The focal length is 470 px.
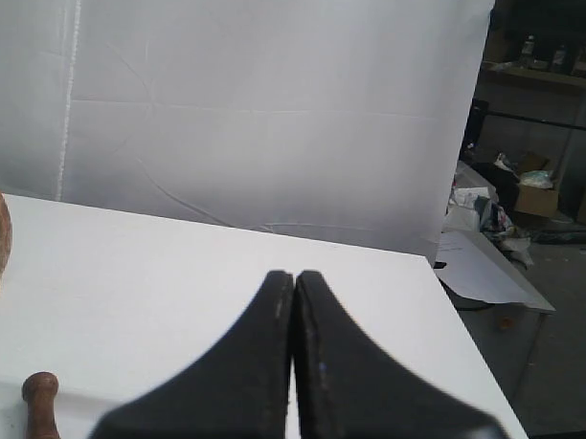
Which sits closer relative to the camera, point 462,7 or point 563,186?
point 462,7

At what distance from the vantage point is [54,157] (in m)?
0.79

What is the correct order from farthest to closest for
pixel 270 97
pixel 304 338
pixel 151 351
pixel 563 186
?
pixel 563 186 → pixel 270 97 → pixel 151 351 → pixel 304 338

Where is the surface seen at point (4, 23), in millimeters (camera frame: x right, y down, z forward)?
(-439, -299, 706)

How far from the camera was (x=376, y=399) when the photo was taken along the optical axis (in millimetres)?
63

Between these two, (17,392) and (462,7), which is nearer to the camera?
(17,392)

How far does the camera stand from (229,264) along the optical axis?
633mm

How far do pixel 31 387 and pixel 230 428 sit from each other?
0.39 meters

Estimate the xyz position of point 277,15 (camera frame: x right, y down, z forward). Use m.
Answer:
(-0.024, -0.315, 0.718)

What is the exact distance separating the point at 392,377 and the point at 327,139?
733mm

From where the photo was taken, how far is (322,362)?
7.5 cm

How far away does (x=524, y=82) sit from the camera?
3.32 metres

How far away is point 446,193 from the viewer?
2.624 ft

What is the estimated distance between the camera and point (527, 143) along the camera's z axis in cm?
346.2

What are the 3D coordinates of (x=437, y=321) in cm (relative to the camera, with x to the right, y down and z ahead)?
(17.6, 12.5, 58.8)

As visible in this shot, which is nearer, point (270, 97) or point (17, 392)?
point (17, 392)

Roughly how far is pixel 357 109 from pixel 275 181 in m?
0.18

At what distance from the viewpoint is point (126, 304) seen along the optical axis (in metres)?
0.51

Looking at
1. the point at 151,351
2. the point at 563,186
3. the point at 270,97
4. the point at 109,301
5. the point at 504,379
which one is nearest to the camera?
the point at 151,351

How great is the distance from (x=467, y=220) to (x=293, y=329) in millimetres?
3127

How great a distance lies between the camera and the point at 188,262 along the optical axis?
620 mm

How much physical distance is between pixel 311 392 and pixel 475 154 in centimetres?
373.0

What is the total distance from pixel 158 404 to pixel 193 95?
75.3 centimetres
